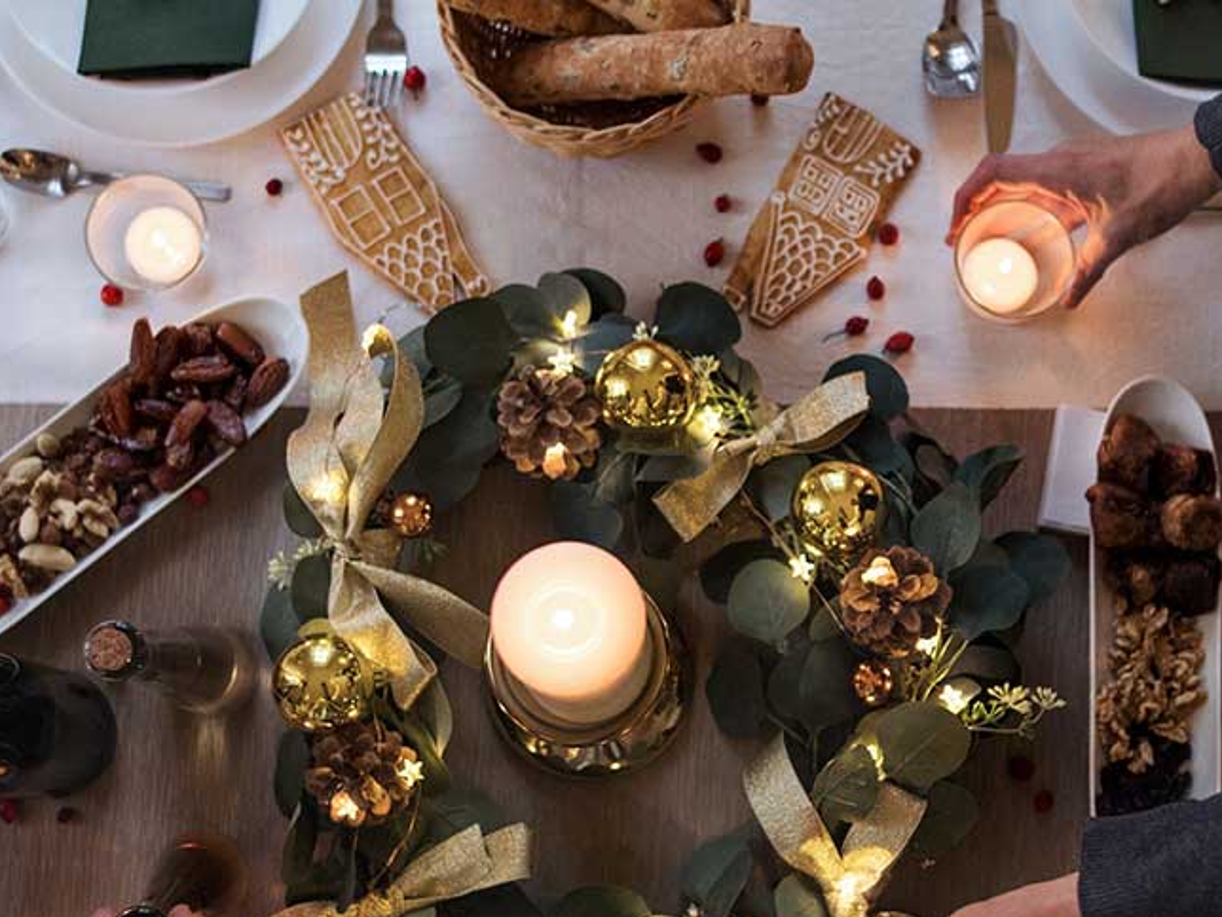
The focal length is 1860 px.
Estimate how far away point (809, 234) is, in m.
1.226
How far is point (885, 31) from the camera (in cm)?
124.6
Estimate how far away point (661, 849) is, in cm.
114.3
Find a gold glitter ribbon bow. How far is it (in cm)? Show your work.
Position in the image: (351, 494)
Edge pixels: (319, 283), (410, 703)
Span in the image = sqrt((410 - 319)^2 + (703 - 283)^2) = 430 px
Real span ≈ 24.5 cm
Distance from the camera = focal length * real span / span in the image = 1860 * 24.5 / 430 = 106.0 cm
